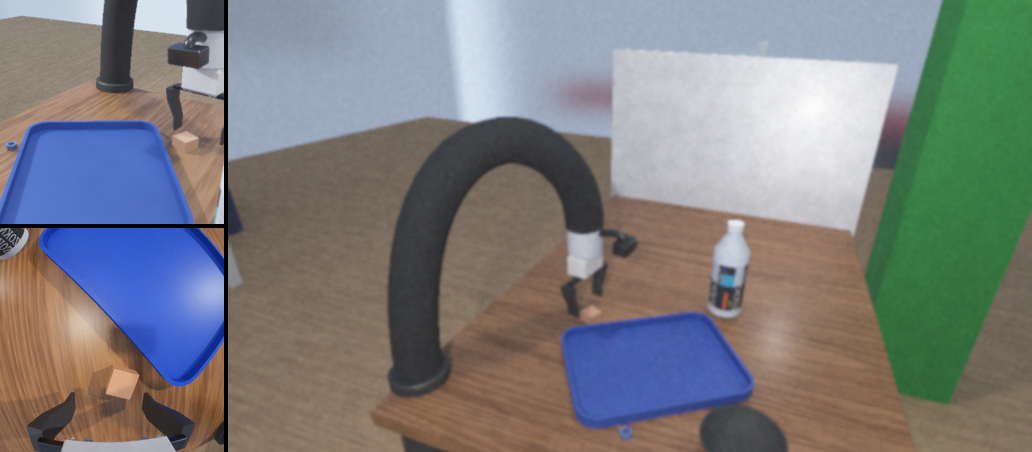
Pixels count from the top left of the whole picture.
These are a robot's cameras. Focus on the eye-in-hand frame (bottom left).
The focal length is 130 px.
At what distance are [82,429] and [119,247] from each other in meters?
0.257

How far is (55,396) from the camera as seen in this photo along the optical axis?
0.155 meters

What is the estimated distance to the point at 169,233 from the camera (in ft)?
0.477

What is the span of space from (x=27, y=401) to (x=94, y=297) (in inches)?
6.85

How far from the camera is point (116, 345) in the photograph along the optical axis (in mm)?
155

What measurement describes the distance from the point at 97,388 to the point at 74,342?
6.4 cm

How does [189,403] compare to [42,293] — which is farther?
[189,403]

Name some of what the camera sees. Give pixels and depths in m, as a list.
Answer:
- tray [155,289]: 0.150 m
- block [121,382]: 0.139 m

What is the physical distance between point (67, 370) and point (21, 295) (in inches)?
4.74

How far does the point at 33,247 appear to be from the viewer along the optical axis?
0.139 meters

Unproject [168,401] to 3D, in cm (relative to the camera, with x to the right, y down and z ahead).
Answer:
(8.2, 8.6, 16.4)

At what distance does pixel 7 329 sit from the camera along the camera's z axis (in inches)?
5.74

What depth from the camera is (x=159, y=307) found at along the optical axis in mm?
152

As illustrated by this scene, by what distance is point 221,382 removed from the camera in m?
0.169

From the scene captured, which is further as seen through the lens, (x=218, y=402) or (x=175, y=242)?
(x=218, y=402)

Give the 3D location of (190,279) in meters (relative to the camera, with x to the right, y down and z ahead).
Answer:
(0.113, -0.084, 0.151)

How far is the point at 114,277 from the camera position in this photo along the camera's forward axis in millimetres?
147
